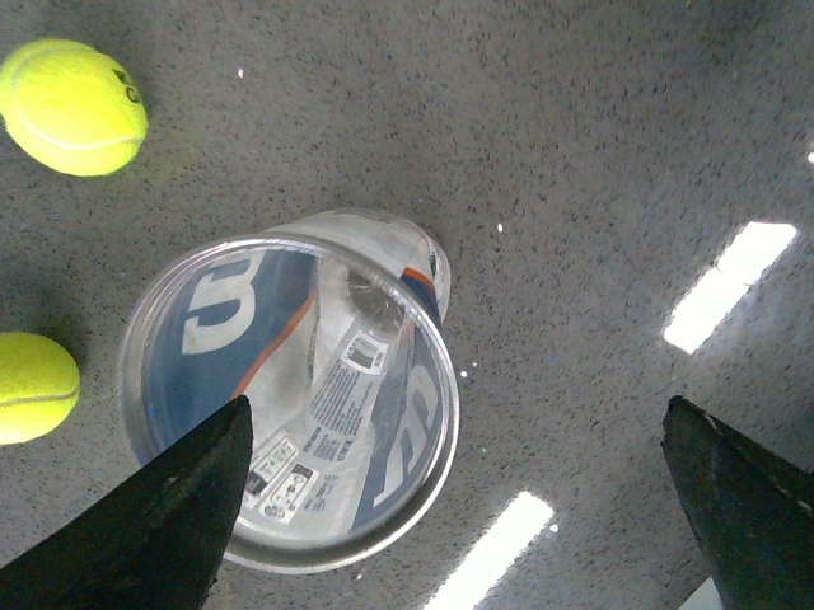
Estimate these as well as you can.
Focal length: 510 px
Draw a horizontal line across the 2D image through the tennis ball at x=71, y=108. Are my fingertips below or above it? The fingertips appear below the tennis ball at x=71, y=108 in the 2D image.
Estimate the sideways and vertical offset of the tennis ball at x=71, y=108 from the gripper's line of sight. Roughly 17.6cm left and 3.2cm up.
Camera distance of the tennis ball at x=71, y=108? I'd say 25.1cm.
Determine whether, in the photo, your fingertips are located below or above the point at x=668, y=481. In the photo, the fingertips are above the point at x=668, y=481.
